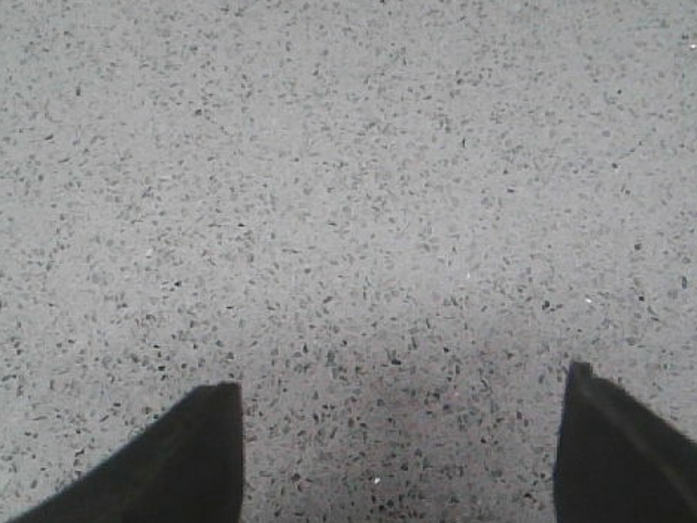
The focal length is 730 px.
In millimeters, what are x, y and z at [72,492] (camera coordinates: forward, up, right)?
(83, -25, -30)

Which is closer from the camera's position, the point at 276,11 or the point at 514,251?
the point at 514,251

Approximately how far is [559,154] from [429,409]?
108 millimetres

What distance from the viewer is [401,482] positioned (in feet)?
0.781

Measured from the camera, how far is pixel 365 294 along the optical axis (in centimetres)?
26.0

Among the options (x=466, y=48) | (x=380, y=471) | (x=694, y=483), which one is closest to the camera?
(x=694, y=483)

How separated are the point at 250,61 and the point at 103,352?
0.413 feet

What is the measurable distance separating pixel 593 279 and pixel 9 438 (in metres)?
0.206

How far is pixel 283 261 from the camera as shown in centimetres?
26.7

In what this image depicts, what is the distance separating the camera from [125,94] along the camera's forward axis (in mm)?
295

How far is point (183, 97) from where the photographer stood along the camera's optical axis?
29.3 cm

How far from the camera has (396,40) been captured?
29.5cm

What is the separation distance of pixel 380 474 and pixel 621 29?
0.198m

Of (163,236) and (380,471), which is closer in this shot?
(380,471)

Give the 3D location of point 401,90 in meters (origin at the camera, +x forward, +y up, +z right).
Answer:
(0.287, 0.068, 0.021)

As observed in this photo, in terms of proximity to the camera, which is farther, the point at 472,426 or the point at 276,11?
the point at 276,11

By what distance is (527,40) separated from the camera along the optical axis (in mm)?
291

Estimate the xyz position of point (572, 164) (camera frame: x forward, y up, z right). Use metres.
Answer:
(0.271, 0.037, 0.085)

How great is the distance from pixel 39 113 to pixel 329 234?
4.93 inches

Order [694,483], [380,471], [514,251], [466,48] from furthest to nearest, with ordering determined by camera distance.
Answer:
[466,48]
[514,251]
[380,471]
[694,483]

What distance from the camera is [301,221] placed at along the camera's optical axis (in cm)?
27.2

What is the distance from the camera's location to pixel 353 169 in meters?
0.278

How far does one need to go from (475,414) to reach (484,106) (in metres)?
0.119
